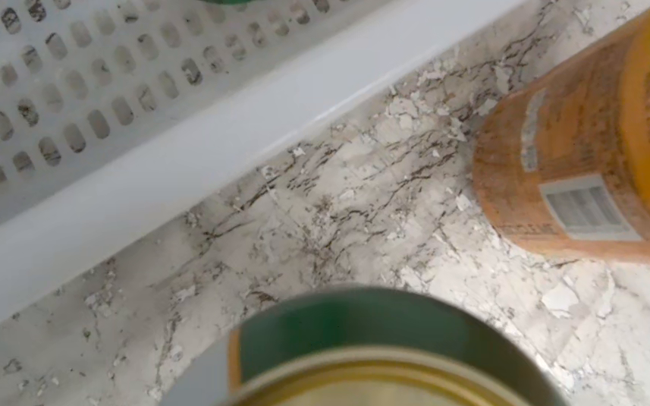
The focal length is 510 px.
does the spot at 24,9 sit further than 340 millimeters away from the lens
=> no
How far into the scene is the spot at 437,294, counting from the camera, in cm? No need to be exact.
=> approx. 20 centimeters
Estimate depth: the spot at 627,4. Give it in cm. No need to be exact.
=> approx. 22 centimeters
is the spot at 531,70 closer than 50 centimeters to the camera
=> yes
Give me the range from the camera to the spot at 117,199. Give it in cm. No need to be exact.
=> approx. 9 centimeters
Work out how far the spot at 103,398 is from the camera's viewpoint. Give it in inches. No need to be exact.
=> approx. 8 inches
